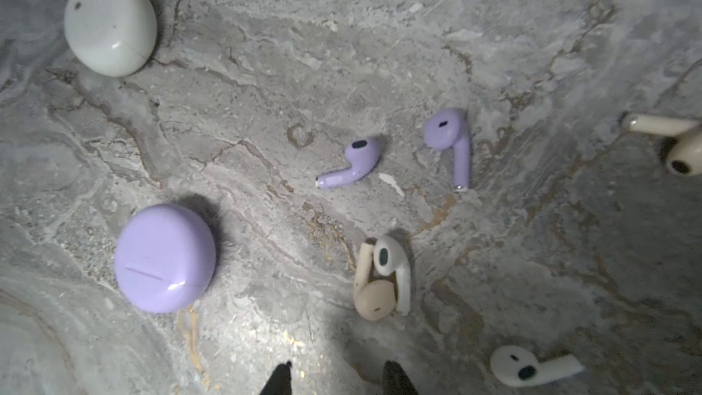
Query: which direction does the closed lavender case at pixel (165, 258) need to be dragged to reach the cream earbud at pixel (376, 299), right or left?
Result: right
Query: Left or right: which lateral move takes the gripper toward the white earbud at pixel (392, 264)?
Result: right
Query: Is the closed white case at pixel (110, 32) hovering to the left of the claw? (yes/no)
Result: Yes
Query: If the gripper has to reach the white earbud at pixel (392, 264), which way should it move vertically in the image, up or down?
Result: up
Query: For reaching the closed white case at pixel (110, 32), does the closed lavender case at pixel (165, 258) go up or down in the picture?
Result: up
